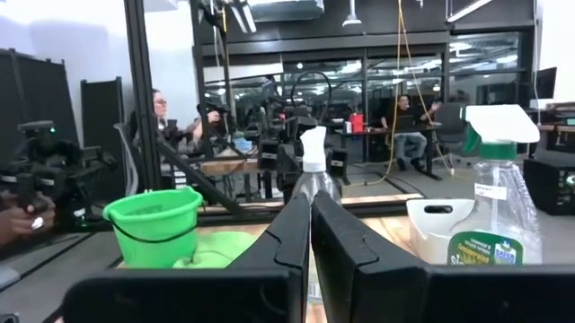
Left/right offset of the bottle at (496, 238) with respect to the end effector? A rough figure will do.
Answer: 21 cm to the right.
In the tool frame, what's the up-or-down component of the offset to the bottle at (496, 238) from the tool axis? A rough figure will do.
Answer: 13 cm down.
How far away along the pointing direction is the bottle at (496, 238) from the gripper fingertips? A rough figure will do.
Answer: 16 cm.
